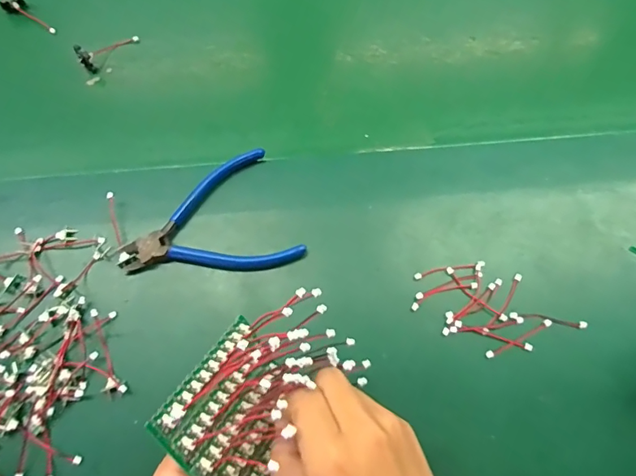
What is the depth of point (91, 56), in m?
0.450
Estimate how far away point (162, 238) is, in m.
0.362
